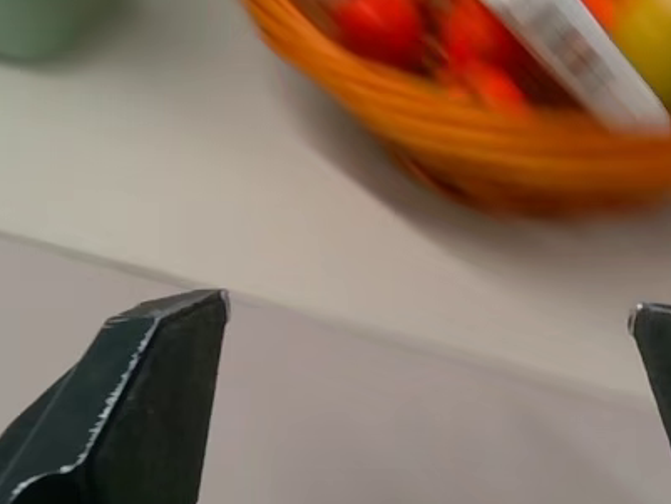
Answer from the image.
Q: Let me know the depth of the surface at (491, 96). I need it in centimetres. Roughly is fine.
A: Roughly 25 cm.
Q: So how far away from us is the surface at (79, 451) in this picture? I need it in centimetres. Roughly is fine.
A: Roughly 6 cm.
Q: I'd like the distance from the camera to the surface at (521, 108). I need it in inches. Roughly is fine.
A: Roughly 10 in.
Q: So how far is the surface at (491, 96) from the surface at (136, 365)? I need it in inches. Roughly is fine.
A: Roughly 8 in.
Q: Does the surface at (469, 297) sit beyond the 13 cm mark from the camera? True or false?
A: True.
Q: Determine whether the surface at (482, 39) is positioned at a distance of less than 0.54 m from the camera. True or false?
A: True.
